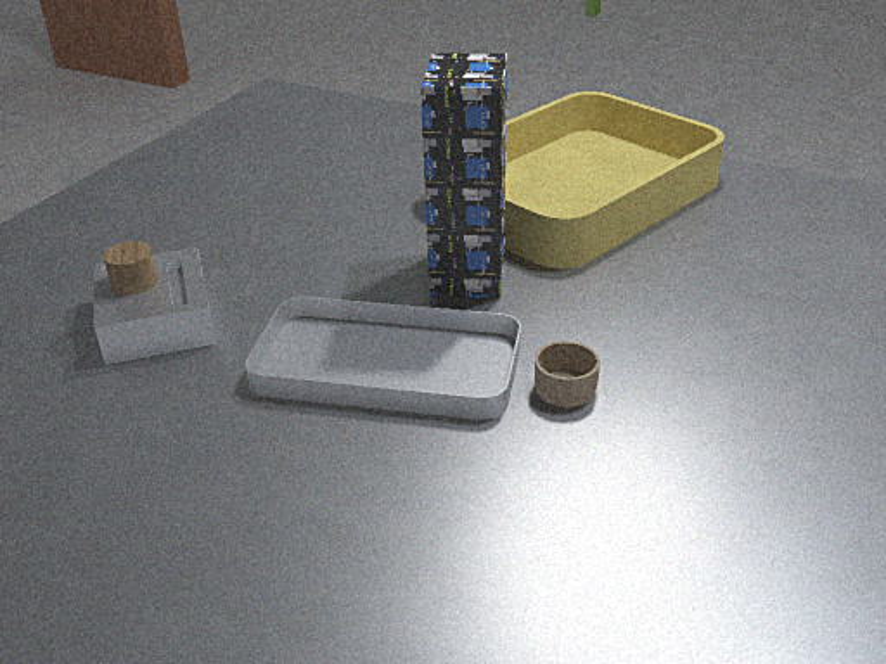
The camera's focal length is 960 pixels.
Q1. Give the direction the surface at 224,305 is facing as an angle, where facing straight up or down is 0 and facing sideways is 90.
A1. 0°.

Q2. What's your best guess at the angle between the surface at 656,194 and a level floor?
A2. 90°.

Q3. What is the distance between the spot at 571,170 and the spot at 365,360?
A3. 17.8 in.

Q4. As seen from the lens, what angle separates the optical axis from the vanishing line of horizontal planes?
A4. 35°.

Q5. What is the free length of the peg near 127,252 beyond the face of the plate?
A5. 1.3 in.

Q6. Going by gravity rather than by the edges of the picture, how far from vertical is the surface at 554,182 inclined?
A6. 90°.

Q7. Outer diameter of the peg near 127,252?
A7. 1.8 in.

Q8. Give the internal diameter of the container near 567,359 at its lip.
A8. 2.0 in.

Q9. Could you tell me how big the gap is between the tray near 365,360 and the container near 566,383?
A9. 0.8 in.

